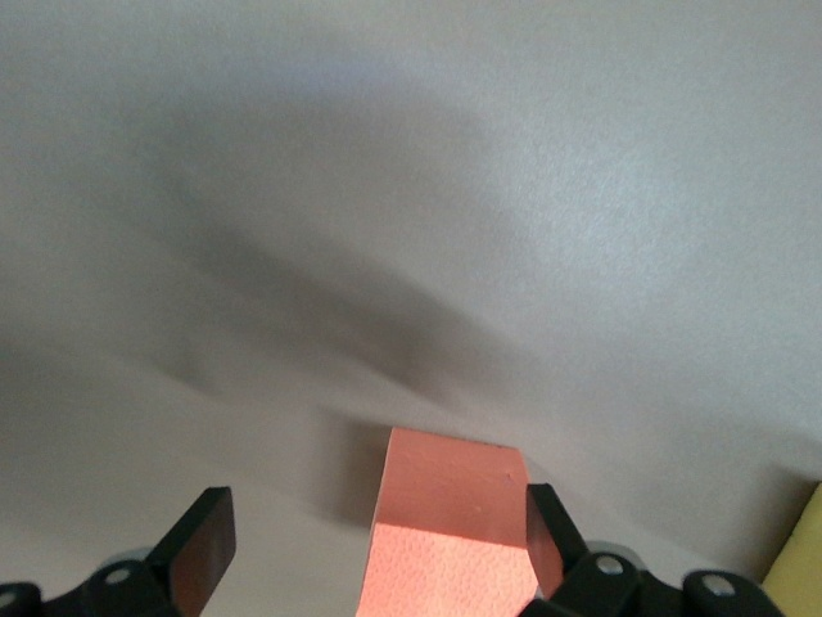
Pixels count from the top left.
Q: Which side of the image centre has room free of the yellow block seen at (791, 584), right or left?
A: left
Q: To keep the yellow block seen at (791, 584) in view, which half of the photo should you cover, the left or right?
A: left
